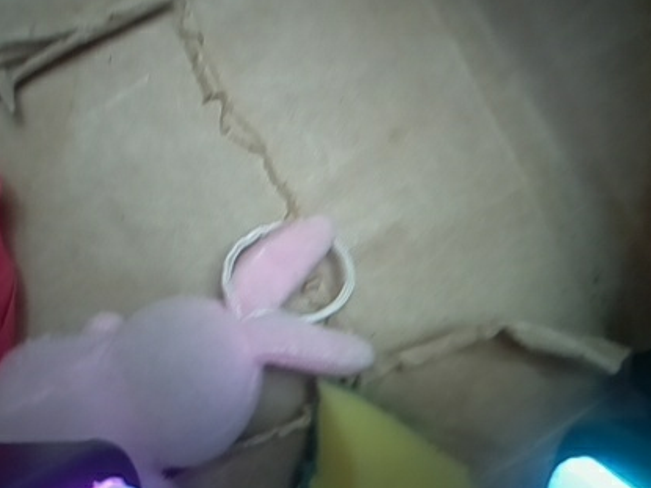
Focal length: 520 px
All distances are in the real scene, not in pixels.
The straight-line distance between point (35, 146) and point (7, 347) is 5 centimetres.
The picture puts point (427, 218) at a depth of 14 centimetres.
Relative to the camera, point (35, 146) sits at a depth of 13 centimetres.
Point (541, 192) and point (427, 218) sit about 3 centimetres from each other.
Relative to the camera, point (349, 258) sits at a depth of 13 centimetres.
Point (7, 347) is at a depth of 11 centimetres.
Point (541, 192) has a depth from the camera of 15 centimetres.
